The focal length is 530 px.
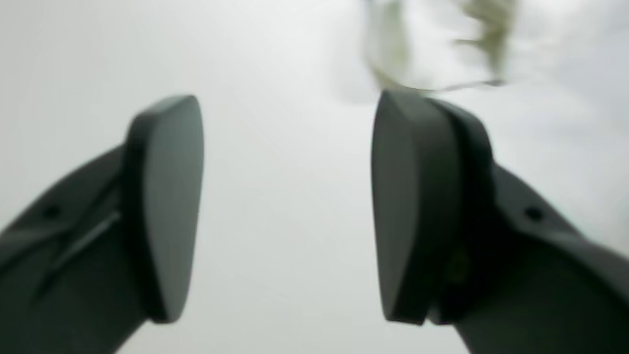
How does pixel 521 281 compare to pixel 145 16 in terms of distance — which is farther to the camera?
pixel 145 16

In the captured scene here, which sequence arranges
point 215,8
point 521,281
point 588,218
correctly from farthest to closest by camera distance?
point 215,8, point 588,218, point 521,281

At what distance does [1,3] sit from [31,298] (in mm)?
353

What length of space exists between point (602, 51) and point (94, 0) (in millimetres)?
303

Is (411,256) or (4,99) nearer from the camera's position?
(411,256)

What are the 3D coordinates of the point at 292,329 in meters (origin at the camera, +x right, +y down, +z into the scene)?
(-0.010, 0.063, 0.222)

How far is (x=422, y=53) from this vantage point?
10.38 inches

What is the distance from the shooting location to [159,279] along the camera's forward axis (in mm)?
91

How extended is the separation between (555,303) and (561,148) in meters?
0.20

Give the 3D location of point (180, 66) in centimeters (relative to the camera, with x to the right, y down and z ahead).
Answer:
(-7.7, -6.4, 30.1)

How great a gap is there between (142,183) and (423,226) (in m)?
0.05

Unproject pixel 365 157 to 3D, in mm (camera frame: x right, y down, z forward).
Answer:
(24, -10, 259)

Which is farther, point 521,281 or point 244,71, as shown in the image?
point 244,71

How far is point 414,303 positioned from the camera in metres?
0.09

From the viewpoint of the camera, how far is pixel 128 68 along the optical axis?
0.30 meters

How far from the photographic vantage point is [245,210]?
25.2 cm

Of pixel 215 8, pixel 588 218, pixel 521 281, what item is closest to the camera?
pixel 521 281

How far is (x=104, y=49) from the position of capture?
0.32 m

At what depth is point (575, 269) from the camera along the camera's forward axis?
69mm

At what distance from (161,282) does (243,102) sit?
200 mm

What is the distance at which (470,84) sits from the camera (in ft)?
0.89

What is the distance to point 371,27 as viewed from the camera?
29.8cm

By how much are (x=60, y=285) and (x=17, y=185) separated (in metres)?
0.23
